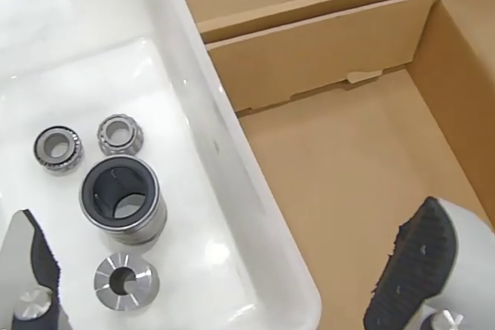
true width of the hollow cylindrical bearing at (57, 149) (cm)	3.8
the hollow cylindrical bearing at (57, 149) range from camera (cm)	30.8
